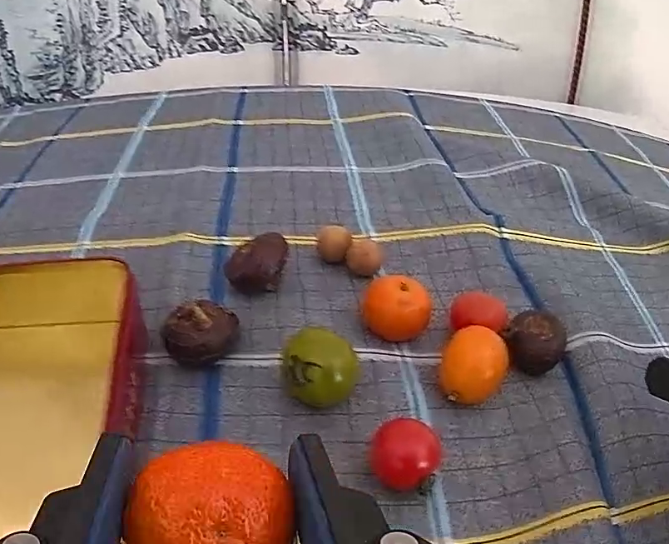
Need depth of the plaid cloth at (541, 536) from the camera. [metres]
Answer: 0.198 metres
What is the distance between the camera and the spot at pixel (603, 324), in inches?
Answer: 12.3 inches
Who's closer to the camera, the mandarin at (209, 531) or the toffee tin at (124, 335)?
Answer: The mandarin
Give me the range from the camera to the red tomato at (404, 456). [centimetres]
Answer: 20.5 centimetres
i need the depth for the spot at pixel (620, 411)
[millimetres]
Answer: 256 millimetres
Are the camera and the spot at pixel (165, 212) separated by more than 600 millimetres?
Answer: No
